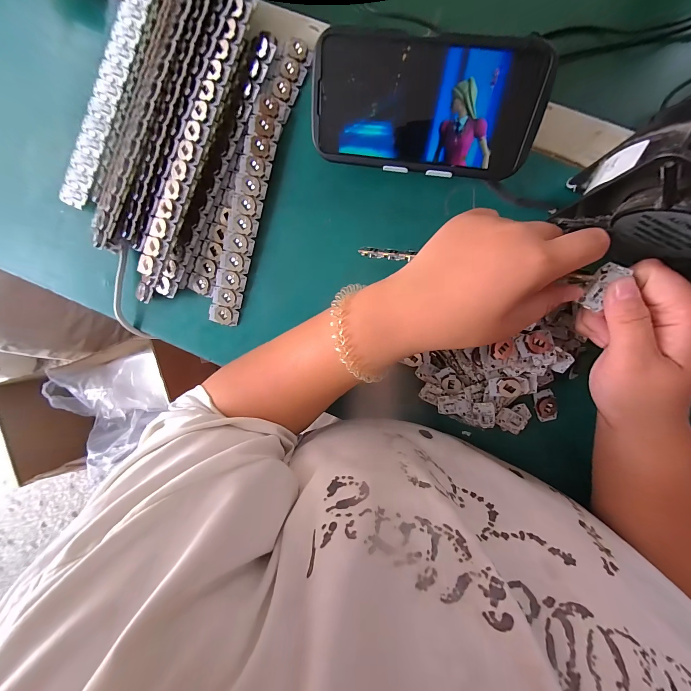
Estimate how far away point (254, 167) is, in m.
0.28
